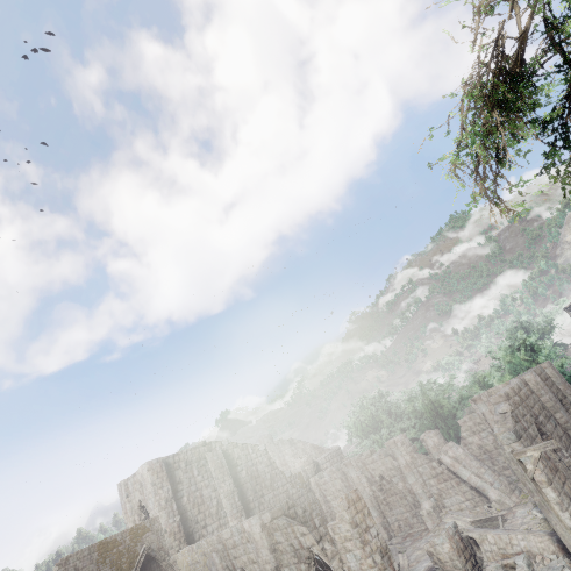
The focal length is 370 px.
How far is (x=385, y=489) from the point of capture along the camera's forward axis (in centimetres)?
2936

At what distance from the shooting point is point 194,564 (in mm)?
21541

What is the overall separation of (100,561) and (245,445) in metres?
13.8

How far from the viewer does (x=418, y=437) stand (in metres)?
37.5

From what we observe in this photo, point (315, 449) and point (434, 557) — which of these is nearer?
point (434, 557)

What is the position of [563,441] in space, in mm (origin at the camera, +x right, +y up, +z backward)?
(14421, -8292, -20668)

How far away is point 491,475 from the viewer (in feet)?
81.2

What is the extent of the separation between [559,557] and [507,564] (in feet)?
12.4

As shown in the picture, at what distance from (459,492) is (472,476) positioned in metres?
1.81

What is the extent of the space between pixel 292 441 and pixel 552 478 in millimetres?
28626

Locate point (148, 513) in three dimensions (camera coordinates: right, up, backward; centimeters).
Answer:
(-1087, -1796, -2774)

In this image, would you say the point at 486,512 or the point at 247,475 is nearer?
the point at 486,512

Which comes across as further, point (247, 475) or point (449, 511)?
point (247, 475)

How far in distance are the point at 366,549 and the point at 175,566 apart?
607 inches

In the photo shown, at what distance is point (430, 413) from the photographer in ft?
114

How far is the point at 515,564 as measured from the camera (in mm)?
11797

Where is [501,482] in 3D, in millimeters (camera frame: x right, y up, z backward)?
(13455, -12524, -24405)

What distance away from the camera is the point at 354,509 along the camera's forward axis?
14.8 meters

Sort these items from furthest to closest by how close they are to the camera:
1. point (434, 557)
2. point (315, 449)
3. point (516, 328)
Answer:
point (516, 328)
point (315, 449)
point (434, 557)

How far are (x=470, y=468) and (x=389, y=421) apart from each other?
2091cm

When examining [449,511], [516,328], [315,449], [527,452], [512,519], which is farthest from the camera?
[516,328]

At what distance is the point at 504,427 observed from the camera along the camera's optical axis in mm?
18047

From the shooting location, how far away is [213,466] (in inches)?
1106
